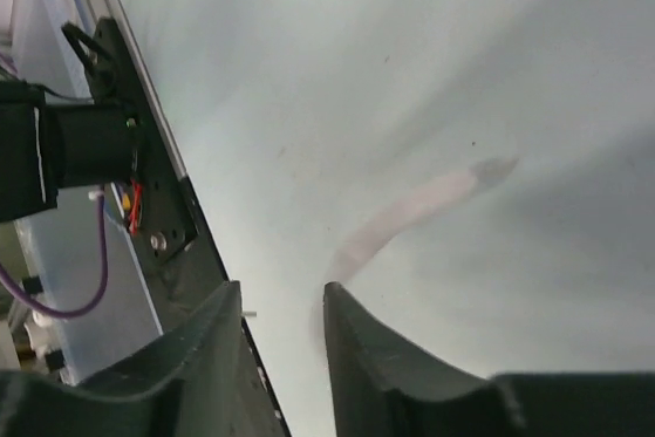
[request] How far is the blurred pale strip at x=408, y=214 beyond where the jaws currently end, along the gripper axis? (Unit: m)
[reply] Approximately 0.05 m.
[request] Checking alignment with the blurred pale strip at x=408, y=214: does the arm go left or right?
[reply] Right.
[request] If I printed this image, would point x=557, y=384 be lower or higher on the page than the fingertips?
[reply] Lower.
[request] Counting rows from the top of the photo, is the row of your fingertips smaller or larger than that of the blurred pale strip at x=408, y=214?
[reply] Larger.
